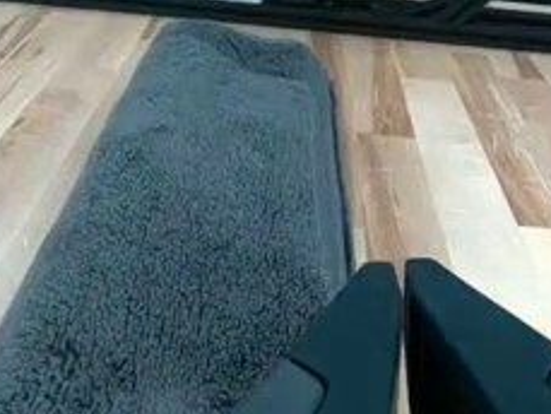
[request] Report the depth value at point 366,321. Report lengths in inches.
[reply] ~3.3 inches
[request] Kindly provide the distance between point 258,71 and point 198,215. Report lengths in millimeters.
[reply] ~181 millimeters
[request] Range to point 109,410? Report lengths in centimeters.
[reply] ~22.1 centimeters
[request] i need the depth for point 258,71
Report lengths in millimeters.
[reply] ~460 millimeters
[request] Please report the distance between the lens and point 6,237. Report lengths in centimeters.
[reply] ~39.4 centimeters
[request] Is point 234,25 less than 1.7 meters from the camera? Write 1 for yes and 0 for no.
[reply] 1
